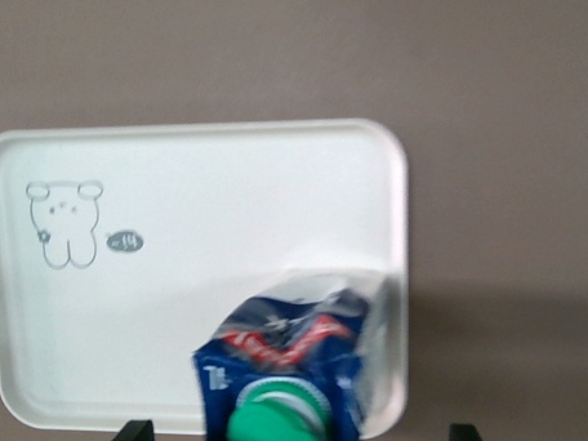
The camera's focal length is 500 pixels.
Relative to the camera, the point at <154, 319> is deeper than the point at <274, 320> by 16.1 centimeters.
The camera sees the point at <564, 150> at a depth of 31.7 centimeters.
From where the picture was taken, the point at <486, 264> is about 33.0 centimeters away.
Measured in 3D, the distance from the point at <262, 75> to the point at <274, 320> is 19.9 centimeters.
